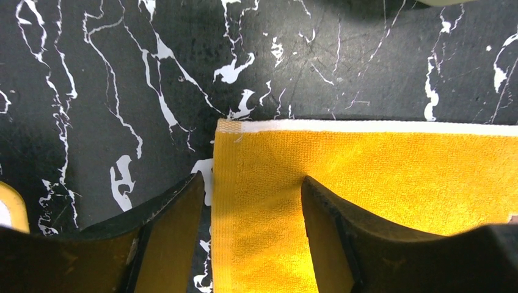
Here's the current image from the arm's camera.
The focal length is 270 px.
Prompt: Distance the end effector must still advance to draw even with the towel located at x=427, y=173? Measure in centimetres.
Response: 1.0

Prompt: State whether the towel located at x=427, y=173 appears left or right of the gripper.
Response: right

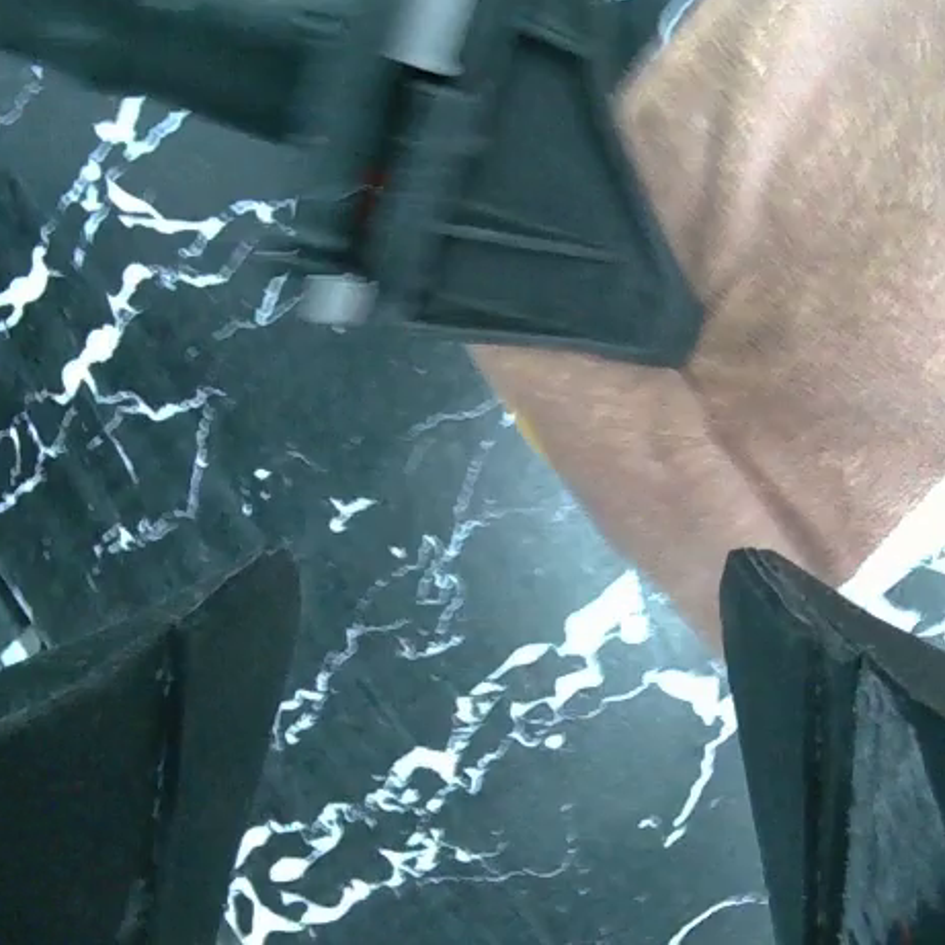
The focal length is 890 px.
Prompt: Distance the end effector must still advance to draw even with the brown cloth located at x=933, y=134? Measure in centimetres.
Response: 9.5

Prompt: State whether the brown cloth appears left or right of the gripper.
Response: right

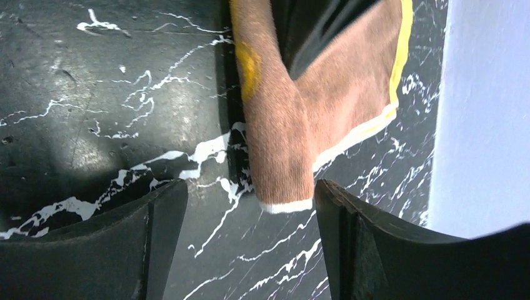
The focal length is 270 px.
Prompt: Distance the end effector must still advance to draw even with the brown towel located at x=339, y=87? Measure in centimetres.
Response: 9.9

Prompt: State whether the brown towel appears left or right of the gripper.
Response: right

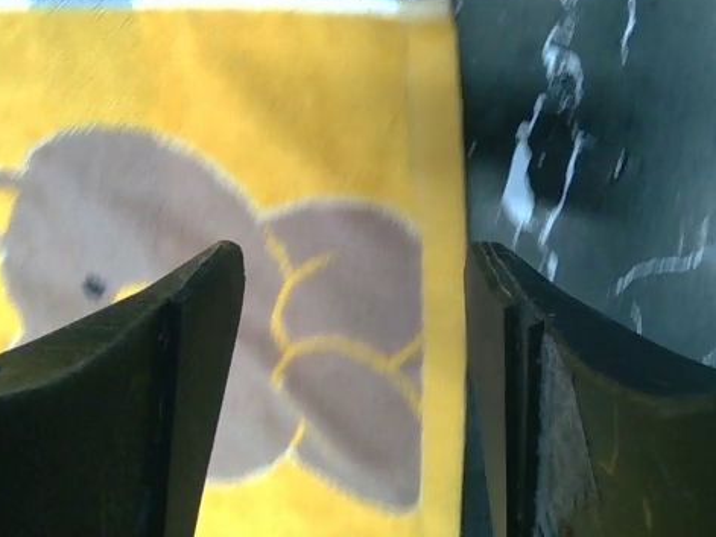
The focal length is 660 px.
Prompt: Distance the end effector must still advance to draw even with the towel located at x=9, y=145? Measure in centimetres.
Response: 10.2

Prompt: State whether the towel appears left or right of the gripper.
Response: left

